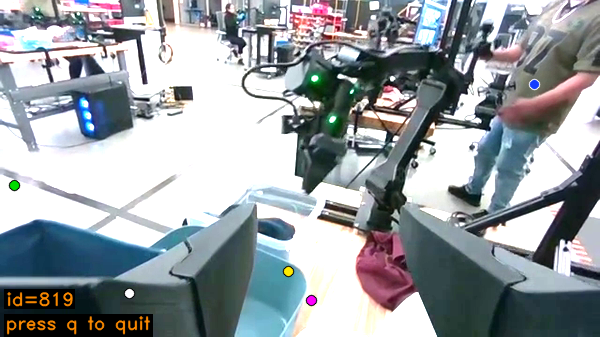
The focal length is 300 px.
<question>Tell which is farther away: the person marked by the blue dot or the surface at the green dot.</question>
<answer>That's the surface at the green dot.</answer>
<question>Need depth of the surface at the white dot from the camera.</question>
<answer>0.04 m.</answer>
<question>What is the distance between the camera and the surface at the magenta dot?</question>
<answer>Looks like 0.63 m.</answer>
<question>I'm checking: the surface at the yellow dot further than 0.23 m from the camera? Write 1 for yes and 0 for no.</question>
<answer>1</answer>
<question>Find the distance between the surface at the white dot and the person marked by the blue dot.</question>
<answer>Close to 2.21 m.</answer>
